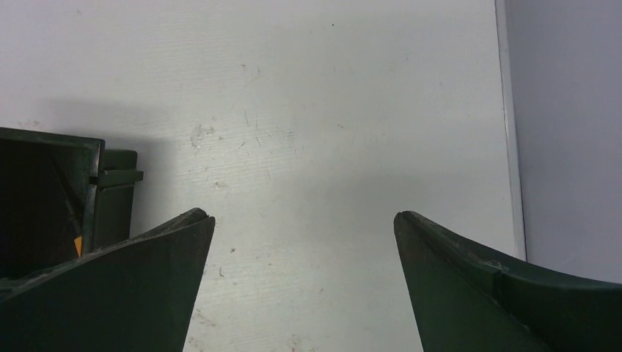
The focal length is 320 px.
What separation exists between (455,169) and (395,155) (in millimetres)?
68

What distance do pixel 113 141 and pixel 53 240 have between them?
0.13 m

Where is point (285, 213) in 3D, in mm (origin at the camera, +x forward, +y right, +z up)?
(346, -25, -41)

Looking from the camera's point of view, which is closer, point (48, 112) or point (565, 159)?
point (565, 159)

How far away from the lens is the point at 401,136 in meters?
0.34

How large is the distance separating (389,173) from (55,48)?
1.247ft

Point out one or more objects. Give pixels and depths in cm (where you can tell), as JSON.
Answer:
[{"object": "orange screwdriver", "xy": [77, 246]}, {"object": "bin", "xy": [51, 198], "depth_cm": 33.8}, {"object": "wall", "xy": [513, 147], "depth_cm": 35.3}]

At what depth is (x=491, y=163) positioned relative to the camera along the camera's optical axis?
0.35 metres

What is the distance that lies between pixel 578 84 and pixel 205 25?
36.2cm

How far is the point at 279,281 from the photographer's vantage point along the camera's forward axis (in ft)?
1.15

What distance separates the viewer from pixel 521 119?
14.00 inches

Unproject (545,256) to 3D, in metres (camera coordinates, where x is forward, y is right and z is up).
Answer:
(0.342, 0.258, -0.088)

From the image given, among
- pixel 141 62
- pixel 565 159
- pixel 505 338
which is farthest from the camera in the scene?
pixel 141 62

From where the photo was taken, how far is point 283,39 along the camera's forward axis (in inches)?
13.23

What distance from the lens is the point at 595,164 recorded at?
0.894 ft

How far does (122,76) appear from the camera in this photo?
1.100 ft

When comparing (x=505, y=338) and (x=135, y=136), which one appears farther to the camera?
(x=135, y=136)

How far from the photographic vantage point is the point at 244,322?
1.152ft
